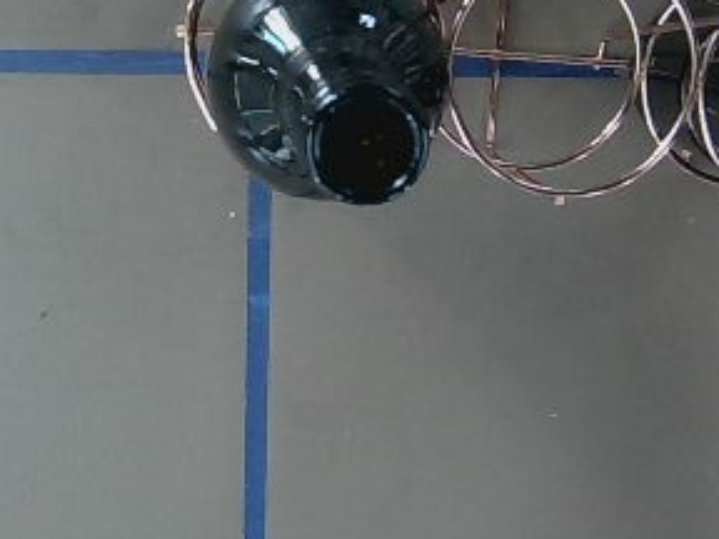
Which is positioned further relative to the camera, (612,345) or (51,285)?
(612,345)

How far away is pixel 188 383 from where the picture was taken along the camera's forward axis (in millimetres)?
511

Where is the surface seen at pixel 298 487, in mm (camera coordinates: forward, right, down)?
(527, -28, 97)

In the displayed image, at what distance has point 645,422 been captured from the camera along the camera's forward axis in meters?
0.537

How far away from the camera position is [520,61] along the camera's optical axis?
1.613ft

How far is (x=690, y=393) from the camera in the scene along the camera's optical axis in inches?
21.09

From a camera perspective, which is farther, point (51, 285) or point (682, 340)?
point (682, 340)

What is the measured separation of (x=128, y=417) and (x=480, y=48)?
0.728ft

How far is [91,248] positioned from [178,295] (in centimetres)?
4.3

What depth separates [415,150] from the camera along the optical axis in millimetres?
242

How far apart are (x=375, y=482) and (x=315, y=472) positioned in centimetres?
2.8

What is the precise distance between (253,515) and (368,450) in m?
0.059

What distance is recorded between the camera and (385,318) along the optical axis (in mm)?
513

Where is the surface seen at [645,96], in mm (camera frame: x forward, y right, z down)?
(451, 112, -68)

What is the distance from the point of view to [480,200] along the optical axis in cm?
50.5

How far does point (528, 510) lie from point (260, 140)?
0.924 feet

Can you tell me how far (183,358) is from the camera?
0.508 m

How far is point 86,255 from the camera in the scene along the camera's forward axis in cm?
49.3

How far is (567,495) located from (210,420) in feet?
0.546

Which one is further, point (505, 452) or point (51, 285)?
point (505, 452)

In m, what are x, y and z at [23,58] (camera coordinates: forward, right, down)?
(0.471, -0.140, -0.087)
